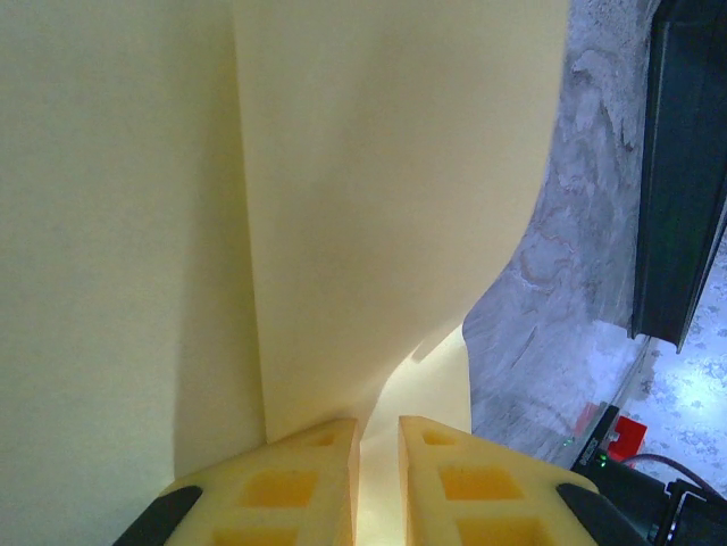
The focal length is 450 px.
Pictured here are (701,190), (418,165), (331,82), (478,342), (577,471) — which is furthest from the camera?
(577,471)

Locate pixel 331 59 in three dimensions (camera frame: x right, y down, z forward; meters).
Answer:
(-0.005, -0.031, 0.064)

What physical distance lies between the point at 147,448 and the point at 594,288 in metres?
0.252

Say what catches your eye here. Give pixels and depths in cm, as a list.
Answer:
- paper (376, 172): 7.7 cm

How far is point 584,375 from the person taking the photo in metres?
0.307

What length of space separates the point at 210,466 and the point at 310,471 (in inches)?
0.62

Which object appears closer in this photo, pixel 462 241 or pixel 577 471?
pixel 462 241

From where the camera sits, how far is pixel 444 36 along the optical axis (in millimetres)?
82

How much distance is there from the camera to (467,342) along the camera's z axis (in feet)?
0.441

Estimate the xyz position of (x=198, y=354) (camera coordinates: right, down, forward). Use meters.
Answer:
(-0.024, 0.011, 0.062)

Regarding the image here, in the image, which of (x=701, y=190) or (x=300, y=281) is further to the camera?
(x=701, y=190)

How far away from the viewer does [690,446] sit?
651mm

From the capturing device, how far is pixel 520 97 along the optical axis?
114mm

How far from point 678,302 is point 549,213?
0.936 ft

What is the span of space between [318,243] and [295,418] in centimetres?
3.2

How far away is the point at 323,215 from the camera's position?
0.232 ft

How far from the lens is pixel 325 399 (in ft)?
0.275

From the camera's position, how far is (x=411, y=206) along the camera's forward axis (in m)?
0.087
